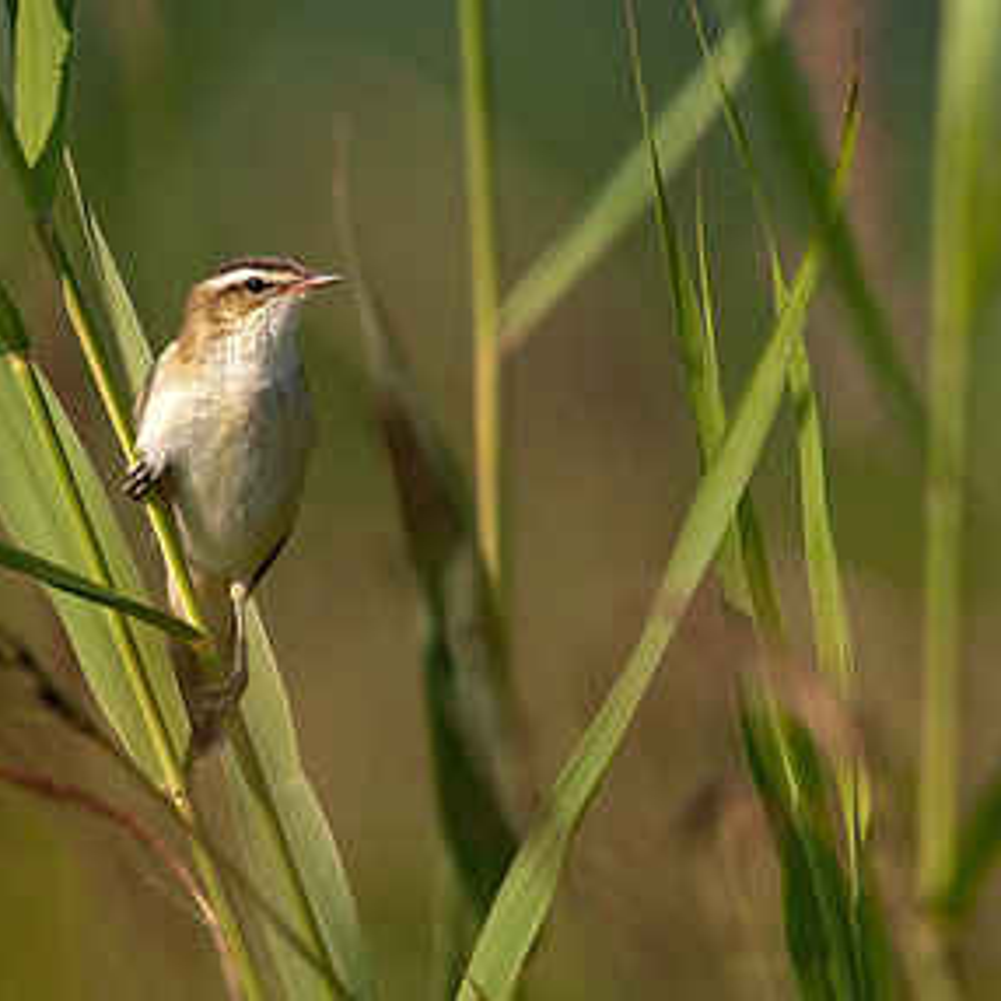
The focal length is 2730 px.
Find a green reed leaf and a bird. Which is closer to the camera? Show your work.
Green reed leaf: at (446, 603), depth ~ 51.9 cm
Bird: at (229, 453), depth ~ 61.8 cm
Comparison: 51.9 < 61.8
Answer: green reed leaf
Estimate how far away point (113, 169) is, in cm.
60.7
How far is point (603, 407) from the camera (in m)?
0.738
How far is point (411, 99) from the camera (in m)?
0.852
